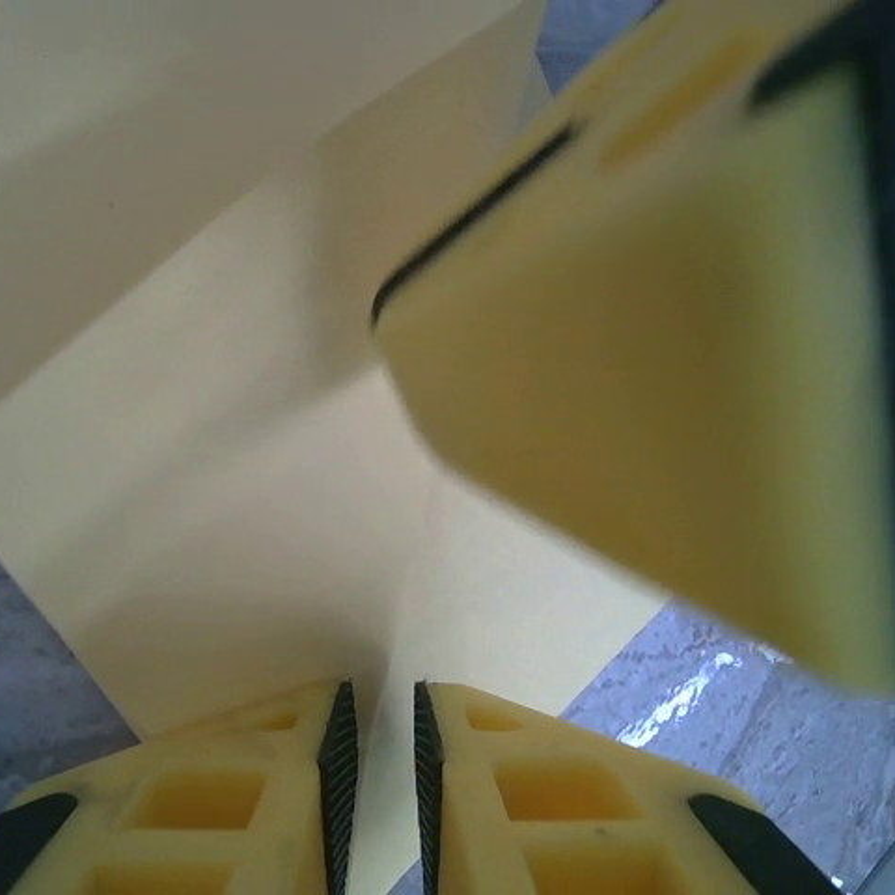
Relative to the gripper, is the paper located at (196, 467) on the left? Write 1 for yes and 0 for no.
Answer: 1
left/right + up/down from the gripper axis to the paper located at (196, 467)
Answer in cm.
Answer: 2.1 left and 3.3 up
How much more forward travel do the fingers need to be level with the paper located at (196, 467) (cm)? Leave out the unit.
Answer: 0.6
